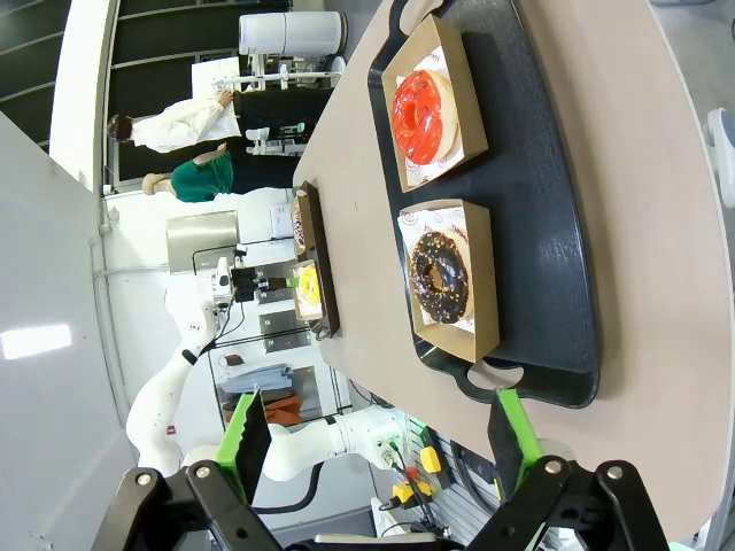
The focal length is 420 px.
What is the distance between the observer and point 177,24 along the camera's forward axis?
359.0 centimetres

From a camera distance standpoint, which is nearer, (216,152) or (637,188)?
(637,188)

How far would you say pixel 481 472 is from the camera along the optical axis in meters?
0.70

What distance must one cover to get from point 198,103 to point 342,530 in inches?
171.54

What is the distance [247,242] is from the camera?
4184 millimetres

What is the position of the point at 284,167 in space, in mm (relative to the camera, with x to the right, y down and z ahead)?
(-641, -850, 2886)

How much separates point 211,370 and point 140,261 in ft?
4.46

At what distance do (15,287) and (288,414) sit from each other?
9.830ft

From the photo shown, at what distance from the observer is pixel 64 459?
214.2cm

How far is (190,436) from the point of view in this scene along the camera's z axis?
12.982 feet

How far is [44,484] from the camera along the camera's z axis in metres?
1.79

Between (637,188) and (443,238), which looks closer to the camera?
(637,188)

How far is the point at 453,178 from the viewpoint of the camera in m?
0.40

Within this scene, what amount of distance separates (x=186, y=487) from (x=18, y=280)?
2.99 metres

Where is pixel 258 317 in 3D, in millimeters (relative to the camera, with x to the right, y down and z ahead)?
(-1181, 338, 4201)

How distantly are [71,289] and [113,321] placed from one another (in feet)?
3.10

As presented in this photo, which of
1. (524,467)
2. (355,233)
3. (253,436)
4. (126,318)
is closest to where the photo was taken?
(524,467)

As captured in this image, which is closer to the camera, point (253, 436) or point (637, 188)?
point (253, 436)

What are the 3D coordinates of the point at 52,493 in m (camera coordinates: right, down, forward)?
(-2.043, 1.327, 1.842)

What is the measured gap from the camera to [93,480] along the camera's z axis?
246.2cm

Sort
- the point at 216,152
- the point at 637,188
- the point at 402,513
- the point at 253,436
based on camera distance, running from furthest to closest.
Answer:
the point at 216,152 > the point at 402,513 > the point at 637,188 > the point at 253,436

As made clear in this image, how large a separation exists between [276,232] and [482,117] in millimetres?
4114

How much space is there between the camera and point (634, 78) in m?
0.19
